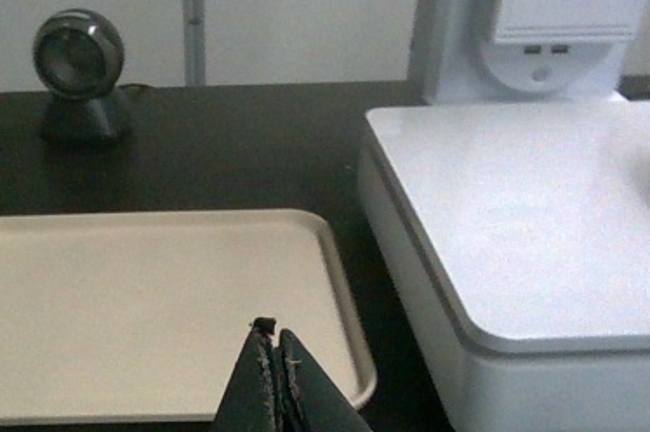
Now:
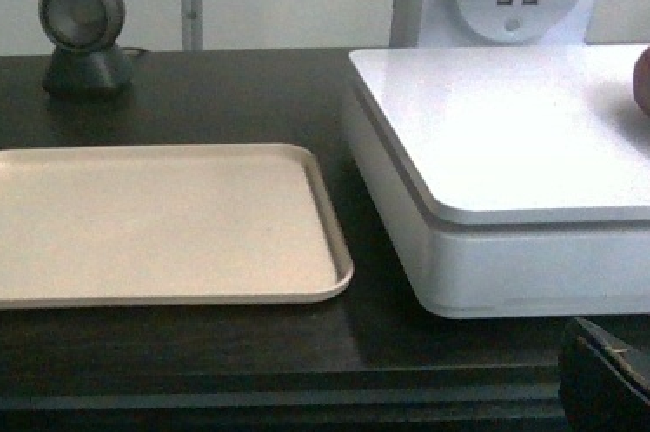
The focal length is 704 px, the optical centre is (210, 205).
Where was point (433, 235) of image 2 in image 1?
[469, 358]
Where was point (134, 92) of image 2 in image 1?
[135, 138]
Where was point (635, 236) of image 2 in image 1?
out of view
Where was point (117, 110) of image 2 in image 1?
[117, 160]
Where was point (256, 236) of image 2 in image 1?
hidden
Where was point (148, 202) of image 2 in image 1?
[150, 281]
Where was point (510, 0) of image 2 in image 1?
[538, 49]
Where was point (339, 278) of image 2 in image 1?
[362, 388]
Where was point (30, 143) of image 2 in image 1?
[24, 203]
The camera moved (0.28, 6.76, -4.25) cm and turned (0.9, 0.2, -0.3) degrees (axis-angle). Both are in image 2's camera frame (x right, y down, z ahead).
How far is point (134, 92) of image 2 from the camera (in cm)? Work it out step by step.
Match in image 1: (135, 138)
Lens distortion: small
Without the rotation = (135, 138) rotated by (-0.9, -0.2, 0.3) degrees = (133, 149)
Shift in y = 149 − 92 = 57 px
Pixels from centre = 149 − 205 = -56 px
Depth = (focal length × move down − pixels from centre × move ahead) ÷ shift = (704 × 6.76 − (-56) × (-4.25)) ÷ 57 = (4759.04 − 238) ÷ 57 = 4521.04 ÷ 57 = 79.3 cm
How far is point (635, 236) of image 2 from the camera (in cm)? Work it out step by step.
Match in image 1: out of view, so can't triangulate
Depth ≈ 38.1 cm
